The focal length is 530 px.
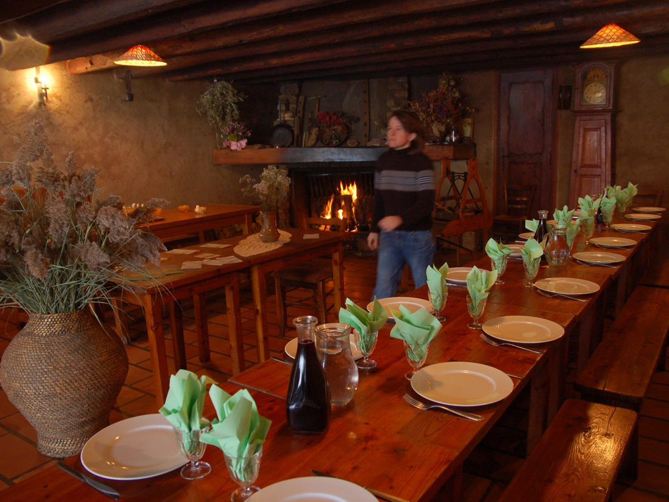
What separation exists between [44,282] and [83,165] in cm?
474

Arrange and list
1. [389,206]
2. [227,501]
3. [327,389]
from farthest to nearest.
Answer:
[389,206] → [327,389] → [227,501]

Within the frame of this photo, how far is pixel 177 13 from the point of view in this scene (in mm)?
4309

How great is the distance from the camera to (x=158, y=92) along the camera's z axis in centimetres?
680

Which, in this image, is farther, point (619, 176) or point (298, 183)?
point (298, 183)

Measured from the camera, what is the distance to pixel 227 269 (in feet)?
9.83

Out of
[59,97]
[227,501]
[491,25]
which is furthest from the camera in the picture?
[59,97]

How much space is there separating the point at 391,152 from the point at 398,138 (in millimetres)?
142

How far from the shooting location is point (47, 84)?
564 centimetres

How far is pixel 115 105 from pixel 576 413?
603cm

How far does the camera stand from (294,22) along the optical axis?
173 inches

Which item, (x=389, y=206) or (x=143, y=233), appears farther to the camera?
(x=389, y=206)

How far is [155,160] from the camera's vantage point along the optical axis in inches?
268

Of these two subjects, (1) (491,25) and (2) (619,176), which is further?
(2) (619,176)

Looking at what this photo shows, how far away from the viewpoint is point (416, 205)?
126 inches

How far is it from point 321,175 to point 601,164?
3661 mm

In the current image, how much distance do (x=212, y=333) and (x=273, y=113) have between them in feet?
15.7

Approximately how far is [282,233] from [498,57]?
3579 mm

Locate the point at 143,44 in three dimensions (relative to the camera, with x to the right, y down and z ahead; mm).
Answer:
(-1756, -1894, 4883)

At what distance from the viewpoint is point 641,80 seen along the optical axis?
6.11 m

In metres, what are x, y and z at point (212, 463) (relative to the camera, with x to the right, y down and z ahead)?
(-0.26, 0.46, 1.14)

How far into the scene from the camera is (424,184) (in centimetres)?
318

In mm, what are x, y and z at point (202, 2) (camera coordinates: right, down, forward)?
(-1034, -1948, 4164)
